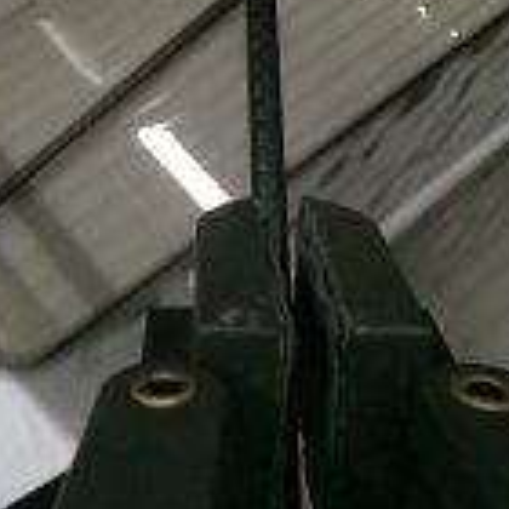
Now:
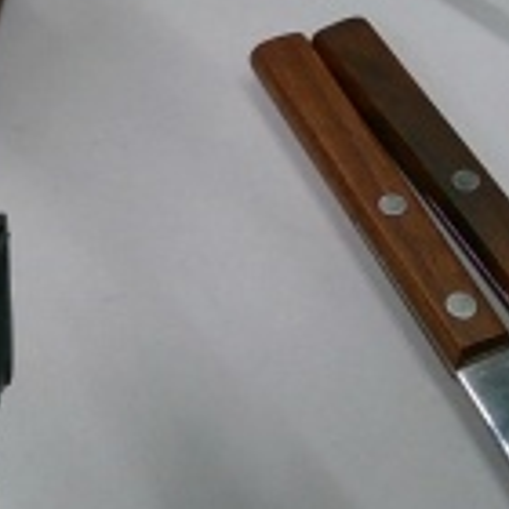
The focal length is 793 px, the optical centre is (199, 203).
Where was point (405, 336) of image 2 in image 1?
out of view
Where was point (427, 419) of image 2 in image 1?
out of view
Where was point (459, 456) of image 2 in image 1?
out of view
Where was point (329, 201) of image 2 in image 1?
out of view
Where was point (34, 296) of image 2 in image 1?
out of view
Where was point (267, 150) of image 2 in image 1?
out of view
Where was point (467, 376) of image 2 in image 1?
out of view
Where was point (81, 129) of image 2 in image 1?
out of view
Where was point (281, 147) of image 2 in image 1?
out of view
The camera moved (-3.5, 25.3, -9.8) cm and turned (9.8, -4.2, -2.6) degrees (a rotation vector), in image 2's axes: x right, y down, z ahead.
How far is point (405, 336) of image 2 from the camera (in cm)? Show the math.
Match in image 1: out of view, so can't triangulate
Depth ≈ 16.0 cm
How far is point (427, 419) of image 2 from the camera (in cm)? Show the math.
Match in image 1: out of view, so can't triangulate
Depth ≈ 14.8 cm
